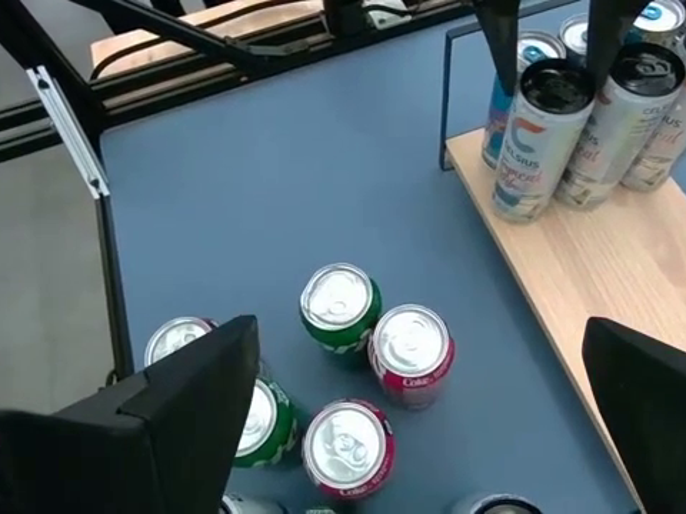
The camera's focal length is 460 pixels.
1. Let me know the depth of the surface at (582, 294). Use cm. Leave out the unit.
41.0
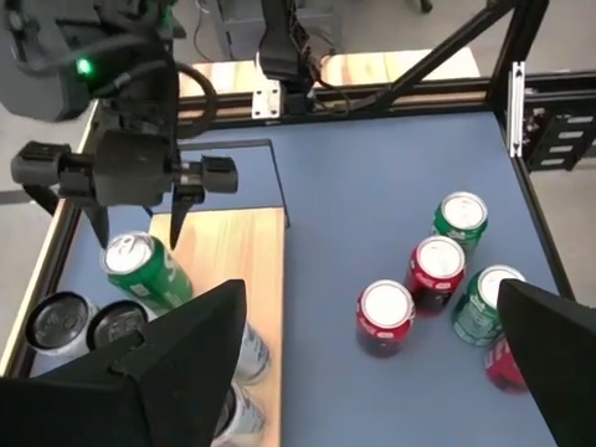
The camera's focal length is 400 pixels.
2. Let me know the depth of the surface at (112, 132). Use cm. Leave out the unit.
34.2
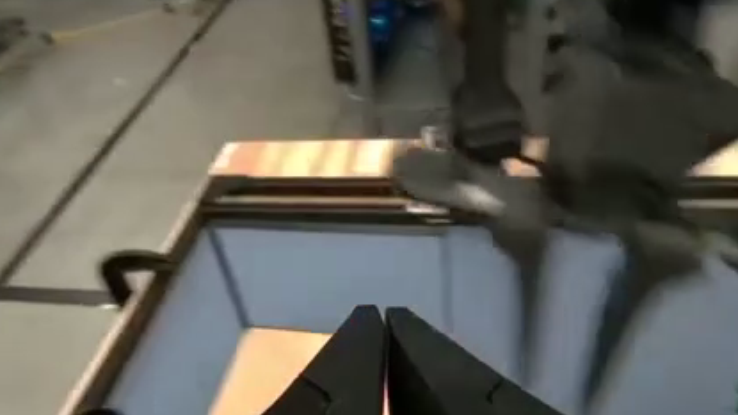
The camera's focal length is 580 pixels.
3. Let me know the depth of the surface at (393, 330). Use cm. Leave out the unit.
9.3
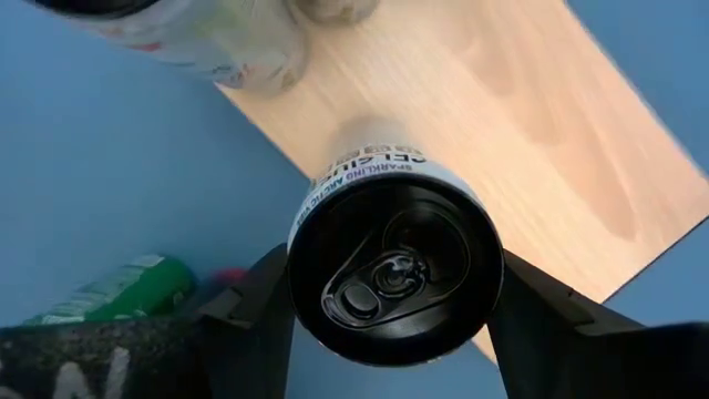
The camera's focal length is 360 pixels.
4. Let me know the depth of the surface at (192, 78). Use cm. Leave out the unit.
26.8
